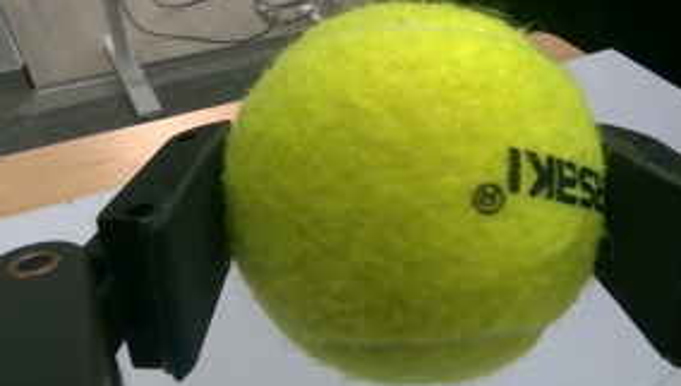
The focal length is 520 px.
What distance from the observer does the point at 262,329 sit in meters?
0.30

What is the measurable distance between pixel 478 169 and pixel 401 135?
1.3 cm

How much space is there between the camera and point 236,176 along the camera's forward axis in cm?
9.3

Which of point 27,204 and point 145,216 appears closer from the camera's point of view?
point 145,216

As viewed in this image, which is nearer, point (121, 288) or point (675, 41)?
point (121, 288)

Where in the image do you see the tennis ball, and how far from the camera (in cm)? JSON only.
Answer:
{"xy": [416, 188], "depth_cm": 7.7}

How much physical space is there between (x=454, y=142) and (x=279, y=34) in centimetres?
216.9

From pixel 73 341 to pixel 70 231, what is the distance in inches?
12.79

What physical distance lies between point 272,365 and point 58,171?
0.851ft

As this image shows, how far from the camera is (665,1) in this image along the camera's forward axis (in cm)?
117.4

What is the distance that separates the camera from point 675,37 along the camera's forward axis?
3.838ft

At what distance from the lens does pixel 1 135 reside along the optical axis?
1514 mm

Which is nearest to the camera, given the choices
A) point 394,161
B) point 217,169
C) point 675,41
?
point 394,161

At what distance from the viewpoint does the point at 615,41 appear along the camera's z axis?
134.1 centimetres

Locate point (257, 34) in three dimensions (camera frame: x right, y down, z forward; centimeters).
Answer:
(-32.5, -63.0, 211.3)

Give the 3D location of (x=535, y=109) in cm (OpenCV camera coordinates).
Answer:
(3.1, -1.3, 8.2)

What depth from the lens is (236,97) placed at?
1.75 meters

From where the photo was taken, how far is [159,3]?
7.263ft
